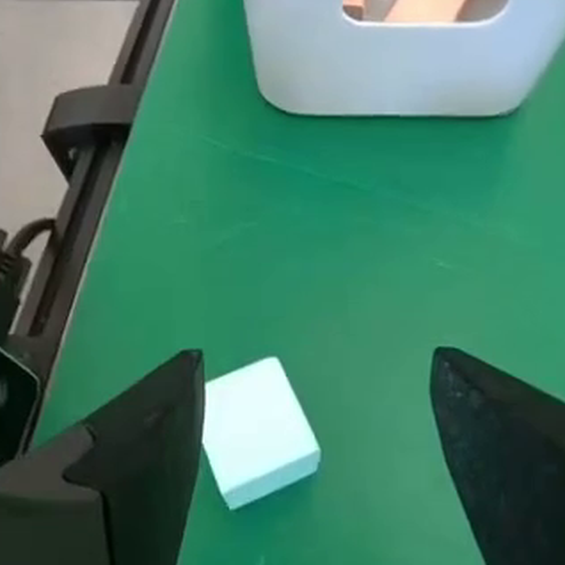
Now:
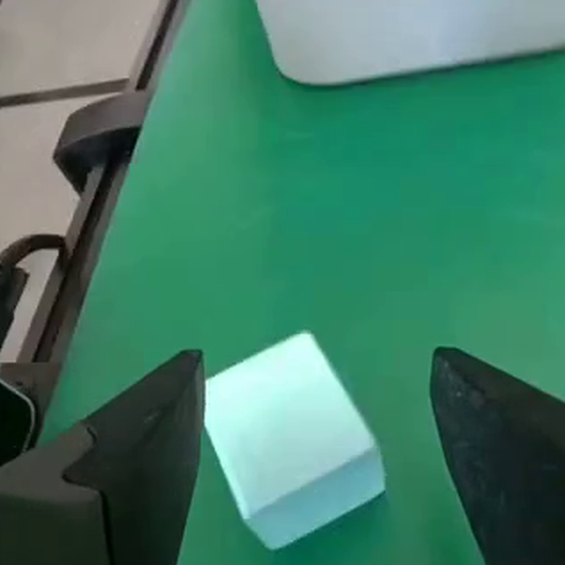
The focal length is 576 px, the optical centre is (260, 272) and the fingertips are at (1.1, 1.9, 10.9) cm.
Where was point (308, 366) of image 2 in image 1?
[275, 386]
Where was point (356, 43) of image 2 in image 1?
[329, 85]
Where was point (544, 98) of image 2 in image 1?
[475, 158]
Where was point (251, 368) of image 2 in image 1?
[231, 380]
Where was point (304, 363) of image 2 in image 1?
[270, 379]
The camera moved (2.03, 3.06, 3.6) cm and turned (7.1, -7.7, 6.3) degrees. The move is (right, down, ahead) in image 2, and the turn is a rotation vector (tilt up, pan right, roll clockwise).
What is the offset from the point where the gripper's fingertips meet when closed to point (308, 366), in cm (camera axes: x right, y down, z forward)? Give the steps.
Match in image 1: (275, 386)
Lens distortion: small
Without the rotation = (275, 386) rotated by (-7.1, 7.7, -6.3) degrees = (372, 458)
Parallax in y = 458 − 366 = 92 px
Pixels from centre = 458 − 272 = 186 px
Depth = (focal length × move down − pixels from centre × move ahead) ÷ parallax = (576 × 3.06 − 186 × 3.6) ÷ 92 = (1762.56 − 669.6) ÷ 92 = 1092.96 ÷ 92 = 11.9 cm
Right of the camera = (x − centre x) × depth ÷ focal length = (308 − 260) × 11.9 ÷ 576 = 1.0 cm
Down from the camera = (y − centre y) × depth ÷ focal length = (366 − 272) × 11.9 ÷ 576 = 1.9 cm
Offset = (right, down, depth) − fingertips = (1.0, 1.9, 11.9) − (1.1, 1.9, 10.9) = (-0.1, 0.0, 1.0) cm
Would the fingertips close on that exact spot? maybe
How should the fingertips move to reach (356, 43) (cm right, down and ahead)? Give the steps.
Match in image 1: (329, 85)
Lens distortion: small
Without the rotation = (329, 85) rotated by (-7.1, 7.7, -6.3) degrees = (388, 147)
Parallax in y = 147 − 43 = 104 px
Pixels from centre = 147 − 272 = -125 px
Depth = (focal length × move down − pixels from centre × move ahead) ÷ parallax = (576 × 3.06 − (-125) × 3.6) ÷ 104 = (1762.56 − (-450)) ÷ 104 = 2212.56 ÷ 104 = 21.3 cm
Right of the camera = (x − centre x) × depth ÷ focal length = (356 − 260) × 21.3 ÷ 576 = 3.6 cm
Down from the camera = (y − centre y) × depth ÷ focal length = (43 − 272) × 21.3 ÷ 576 = -8.5 cm
Offset = (right, down, depth) − fingertips = (3.6, -8.5, 21.3) − (1.1, 1.9, 10.9) = (2.5, -10.4, 10.4) cm
Would the fingertips close on that exact spot? no
